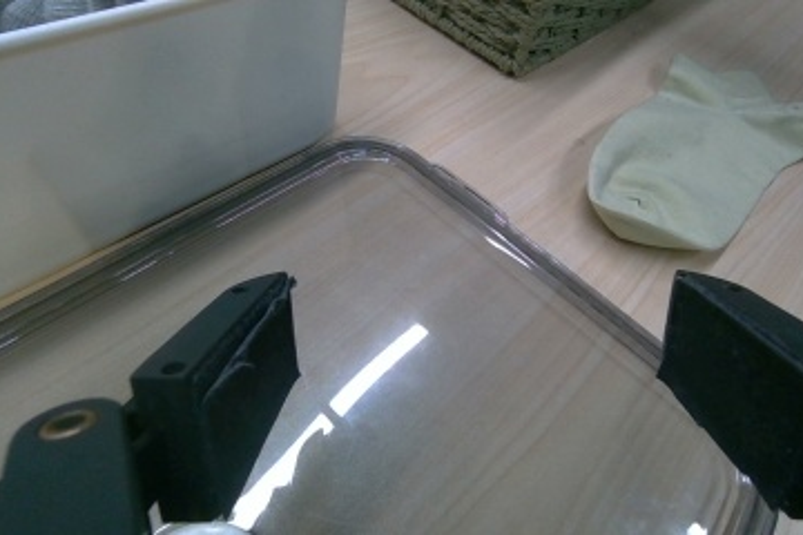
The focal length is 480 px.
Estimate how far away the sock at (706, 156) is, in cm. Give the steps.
True size ≈ 8.0 cm
Edge pixels: (647, 101), (756, 204)
Apparent size = √((756 - 647)² + (204 - 101)²) = 150 px
Distance from the camera = focal length × true size / apparent size = 480 × 8.0 / 150 = 25.6 cm
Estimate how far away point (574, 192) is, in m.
0.218
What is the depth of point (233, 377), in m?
0.071
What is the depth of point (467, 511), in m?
0.133
